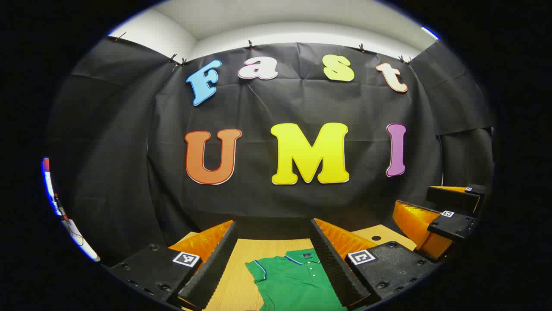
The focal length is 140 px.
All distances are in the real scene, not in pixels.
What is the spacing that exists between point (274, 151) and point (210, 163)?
0.286 meters

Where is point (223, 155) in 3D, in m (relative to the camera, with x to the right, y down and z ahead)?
(-0.217, -0.015, 0.563)

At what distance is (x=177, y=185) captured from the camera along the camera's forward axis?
0.553m

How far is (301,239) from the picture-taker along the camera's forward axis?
539mm

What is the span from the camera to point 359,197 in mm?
562

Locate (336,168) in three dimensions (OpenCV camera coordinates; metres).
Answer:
(0.273, 0.049, 0.563)

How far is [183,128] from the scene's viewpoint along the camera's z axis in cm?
56.4

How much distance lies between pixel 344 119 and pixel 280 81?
370 millimetres

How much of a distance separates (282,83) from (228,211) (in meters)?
0.722

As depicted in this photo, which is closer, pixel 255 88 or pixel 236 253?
pixel 236 253

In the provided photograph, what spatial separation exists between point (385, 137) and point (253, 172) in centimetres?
70.8

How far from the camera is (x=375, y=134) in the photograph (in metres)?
0.569

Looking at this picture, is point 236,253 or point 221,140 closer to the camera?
point 236,253

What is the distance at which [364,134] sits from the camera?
1.881 ft

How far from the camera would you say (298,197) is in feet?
1.834

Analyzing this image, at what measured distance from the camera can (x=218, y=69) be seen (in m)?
0.573
